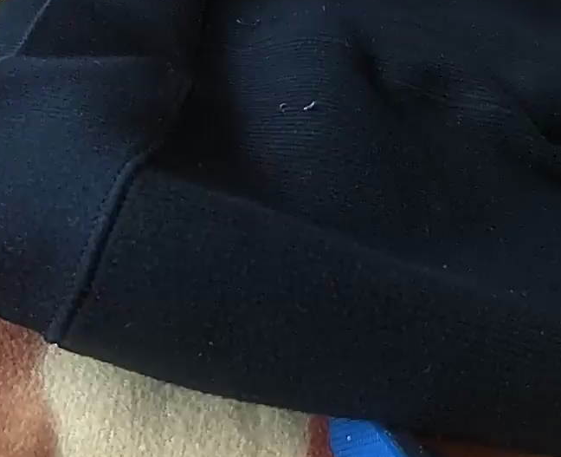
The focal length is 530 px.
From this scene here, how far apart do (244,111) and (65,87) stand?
0.052 metres

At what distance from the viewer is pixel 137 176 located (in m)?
0.097

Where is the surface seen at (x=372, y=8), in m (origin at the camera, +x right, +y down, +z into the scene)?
(0.039, -0.080, 0.187)

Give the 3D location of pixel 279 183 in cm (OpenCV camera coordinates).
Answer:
(0.0, -1.1, 13.7)

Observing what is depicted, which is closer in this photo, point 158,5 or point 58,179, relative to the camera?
point 58,179

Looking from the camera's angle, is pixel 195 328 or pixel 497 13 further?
pixel 497 13

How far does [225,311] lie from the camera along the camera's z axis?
3.72 inches

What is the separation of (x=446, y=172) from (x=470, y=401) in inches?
3.02

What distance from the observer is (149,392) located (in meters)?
0.111

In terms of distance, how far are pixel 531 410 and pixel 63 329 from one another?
10.0 centimetres

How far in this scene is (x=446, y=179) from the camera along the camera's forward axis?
15.8 centimetres

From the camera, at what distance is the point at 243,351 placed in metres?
0.096

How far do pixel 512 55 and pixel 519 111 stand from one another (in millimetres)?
27

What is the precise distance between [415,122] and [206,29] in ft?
0.241

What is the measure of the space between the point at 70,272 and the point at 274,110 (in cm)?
8.2

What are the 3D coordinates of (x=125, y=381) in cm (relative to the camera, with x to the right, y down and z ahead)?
(-3.3, 3.4, 11.1)

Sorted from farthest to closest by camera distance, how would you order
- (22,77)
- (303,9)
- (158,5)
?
(303,9) > (158,5) > (22,77)

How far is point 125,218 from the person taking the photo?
0.302 ft

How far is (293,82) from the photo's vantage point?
6.18 inches

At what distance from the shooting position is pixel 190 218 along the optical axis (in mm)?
96

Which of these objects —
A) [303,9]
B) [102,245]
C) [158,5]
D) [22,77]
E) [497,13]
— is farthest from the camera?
[497,13]

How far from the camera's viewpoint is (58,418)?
0.101 meters

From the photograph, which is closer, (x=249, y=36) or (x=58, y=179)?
(x=58, y=179)
